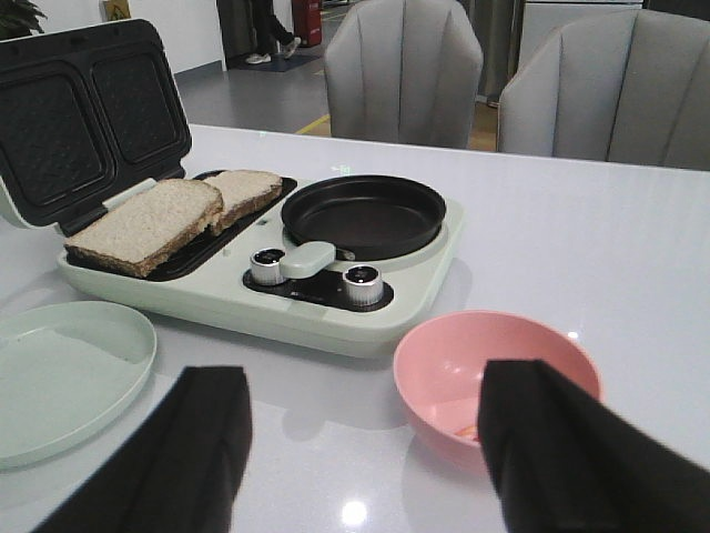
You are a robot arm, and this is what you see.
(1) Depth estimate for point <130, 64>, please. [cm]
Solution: It's 61.6 cm away.
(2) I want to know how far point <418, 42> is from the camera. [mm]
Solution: Somewhere near 1732 mm.
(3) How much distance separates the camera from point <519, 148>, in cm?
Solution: Around 125.0 cm.
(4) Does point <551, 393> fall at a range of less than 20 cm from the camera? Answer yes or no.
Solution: yes
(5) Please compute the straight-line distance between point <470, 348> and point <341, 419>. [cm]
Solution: approx 11.0 cm
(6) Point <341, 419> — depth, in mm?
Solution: About 406 mm from the camera.
